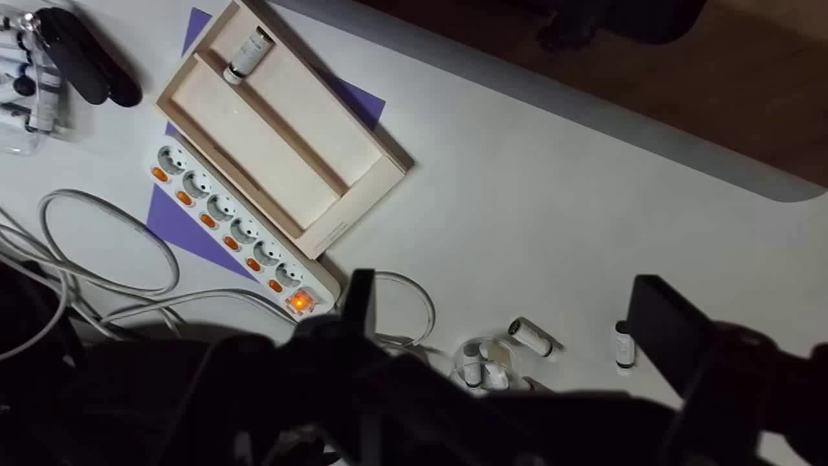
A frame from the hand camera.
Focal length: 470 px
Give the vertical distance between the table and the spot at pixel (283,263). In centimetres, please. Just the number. 2.5
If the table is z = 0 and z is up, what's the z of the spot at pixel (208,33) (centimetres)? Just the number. 1.7
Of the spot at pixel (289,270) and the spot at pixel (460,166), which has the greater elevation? spot at pixel (289,270)
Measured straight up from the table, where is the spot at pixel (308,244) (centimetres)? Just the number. 2.1
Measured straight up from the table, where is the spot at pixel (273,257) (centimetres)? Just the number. 2.4
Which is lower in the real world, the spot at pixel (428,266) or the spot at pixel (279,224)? spot at pixel (428,266)
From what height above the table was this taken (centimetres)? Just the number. 58.8
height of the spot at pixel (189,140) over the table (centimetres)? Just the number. 2.3
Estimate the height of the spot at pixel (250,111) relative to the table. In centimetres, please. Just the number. 1.7
